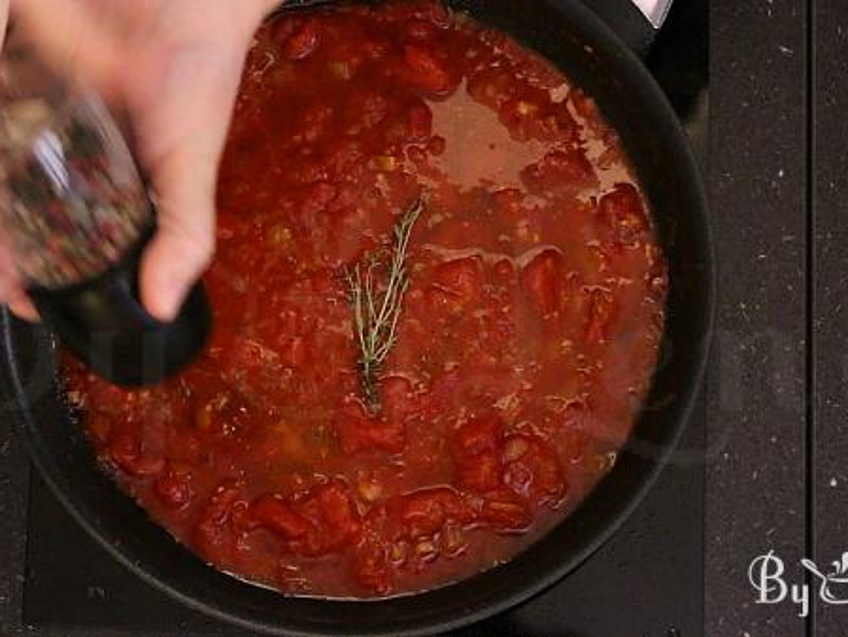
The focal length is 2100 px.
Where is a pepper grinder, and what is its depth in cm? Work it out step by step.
Pixel: (85, 227)
Endpoints: (10, 53), (150, 382)
Size in pixels = √((150 - 10)² + (382 - 53)²) = 358 px
Physical size ≈ 11.5 cm
Depth = focal length · physical size / size in pixels = 2100 · 11.5 / 358 = 67.5 cm
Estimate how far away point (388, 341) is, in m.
0.799
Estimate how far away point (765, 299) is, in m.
0.868
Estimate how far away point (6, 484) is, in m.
0.879
